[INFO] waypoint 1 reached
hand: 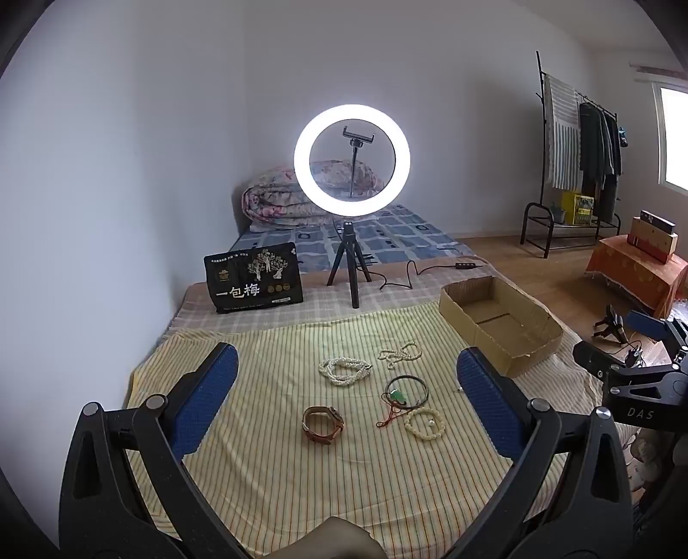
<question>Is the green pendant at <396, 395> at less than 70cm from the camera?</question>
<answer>yes</answer>
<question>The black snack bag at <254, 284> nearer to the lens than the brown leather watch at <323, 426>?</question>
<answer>no</answer>
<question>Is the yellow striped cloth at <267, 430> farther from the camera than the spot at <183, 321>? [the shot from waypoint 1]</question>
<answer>no</answer>
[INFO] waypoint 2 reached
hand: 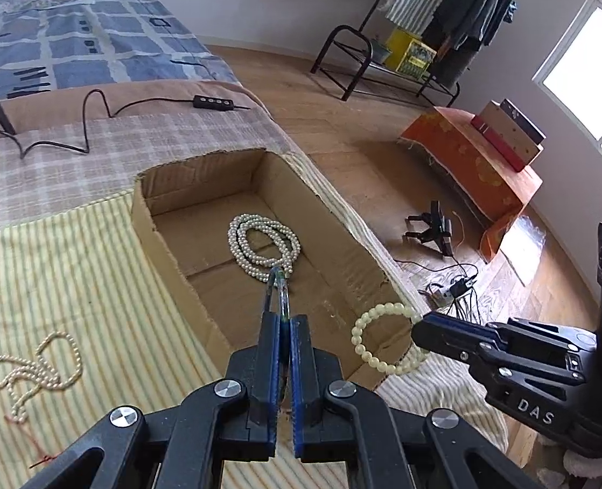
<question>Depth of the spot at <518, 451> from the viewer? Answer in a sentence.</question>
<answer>By my estimate, the spot at <518, 451> is 79.3cm from the camera.</answer>
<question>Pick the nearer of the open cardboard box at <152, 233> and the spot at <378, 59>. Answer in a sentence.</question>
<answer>Of the open cardboard box at <152, 233> and the spot at <378, 59>, the one in front from the camera's view is the open cardboard box at <152, 233>.</answer>
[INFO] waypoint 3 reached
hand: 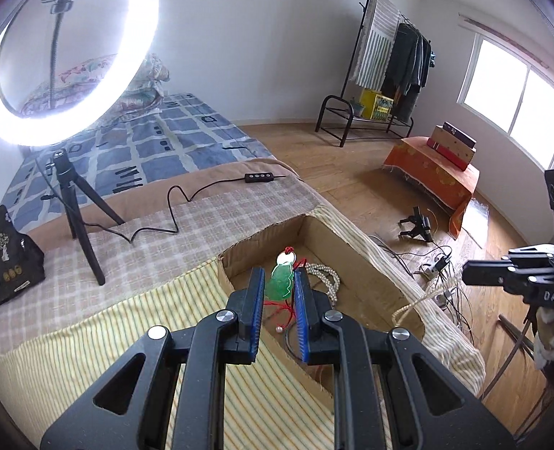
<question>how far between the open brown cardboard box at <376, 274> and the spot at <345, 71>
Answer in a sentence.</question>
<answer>A string stretched from the open brown cardboard box at <376, 274> to the spot at <345, 71> would measure 226.2cm.</answer>
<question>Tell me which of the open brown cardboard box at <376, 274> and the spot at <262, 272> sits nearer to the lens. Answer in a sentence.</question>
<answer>When the open brown cardboard box at <376, 274> and the spot at <262, 272> are compared by distance to the camera, the closer is the spot at <262, 272>.</answer>
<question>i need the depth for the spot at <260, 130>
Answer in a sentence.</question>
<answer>The distance from the camera to the spot at <260, 130> is 164.0cm.</answer>
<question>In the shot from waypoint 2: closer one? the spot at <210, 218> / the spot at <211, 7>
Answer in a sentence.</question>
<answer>From the camera's viewpoint, the closer of the spot at <210, 218> and the spot at <211, 7> is the spot at <210, 218>.</answer>
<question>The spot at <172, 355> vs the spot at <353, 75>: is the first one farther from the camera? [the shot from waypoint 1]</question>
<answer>no</answer>
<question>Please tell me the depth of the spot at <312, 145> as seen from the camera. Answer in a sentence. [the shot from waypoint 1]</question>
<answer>The camera is separated from the spot at <312, 145> by 51.9cm.</answer>
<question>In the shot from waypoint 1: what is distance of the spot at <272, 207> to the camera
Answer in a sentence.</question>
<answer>Along the camera's viewing axis, the spot at <272, 207> is 127.8cm out.</answer>
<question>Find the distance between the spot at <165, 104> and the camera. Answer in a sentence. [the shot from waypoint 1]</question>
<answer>In camera coordinates, the spot at <165, 104> has a depth of 51.4cm.</answer>
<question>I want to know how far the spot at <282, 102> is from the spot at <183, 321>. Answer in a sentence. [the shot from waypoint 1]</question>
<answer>The 3D distance between the spot at <282, 102> and the spot at <183, 321> comes to 156.3cm.</answer>
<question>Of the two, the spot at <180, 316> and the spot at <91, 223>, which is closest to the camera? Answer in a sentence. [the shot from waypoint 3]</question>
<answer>The nearer to the camera, of the spot at <180, 316> and the spot at <91, 223>, is the spot at <180, 316>.</answer>
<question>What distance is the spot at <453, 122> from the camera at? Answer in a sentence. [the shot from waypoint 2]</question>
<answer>By my estimate, the spot at <453, 122> is 143.7cm from the camera.</answer>
